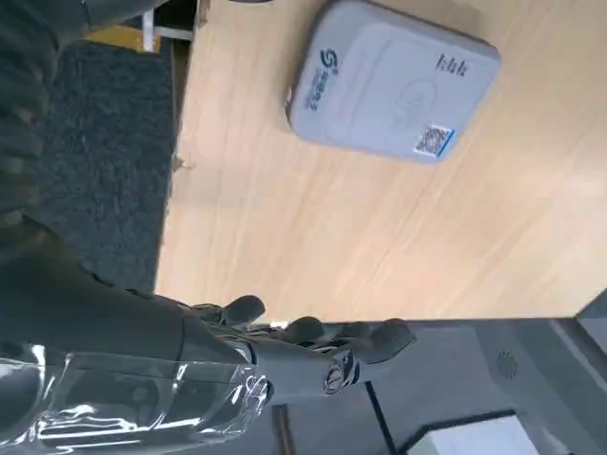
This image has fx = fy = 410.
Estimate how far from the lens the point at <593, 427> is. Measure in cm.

I'd estimate 114 cm.

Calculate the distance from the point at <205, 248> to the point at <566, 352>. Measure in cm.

Just about 148 cm.

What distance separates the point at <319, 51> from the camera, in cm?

Depth: 23 cm.

